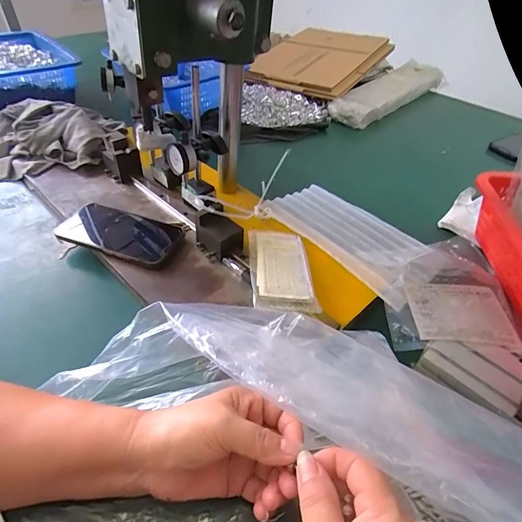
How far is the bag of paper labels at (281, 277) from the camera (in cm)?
44.6
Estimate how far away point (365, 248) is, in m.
0.519
